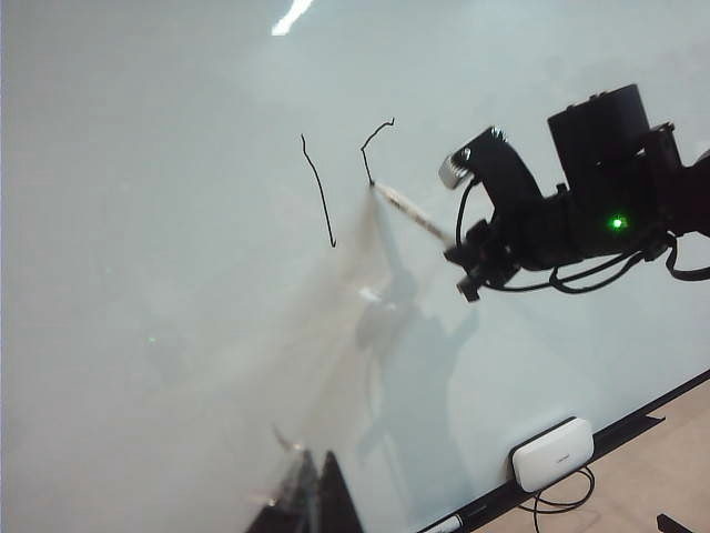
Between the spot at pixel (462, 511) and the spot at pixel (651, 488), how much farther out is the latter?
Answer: about 82.1 cm
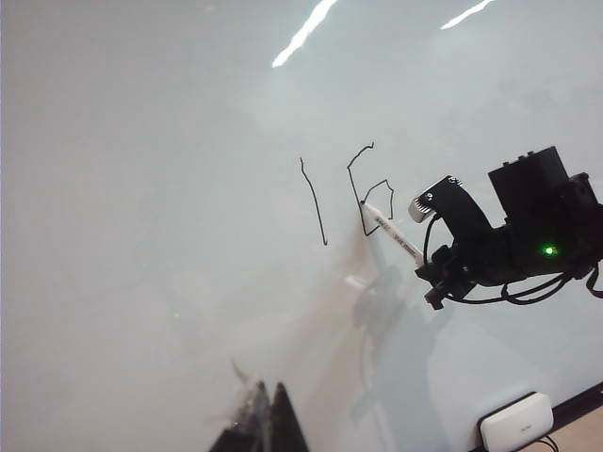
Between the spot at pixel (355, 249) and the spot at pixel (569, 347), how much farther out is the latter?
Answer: about 13.6 cm
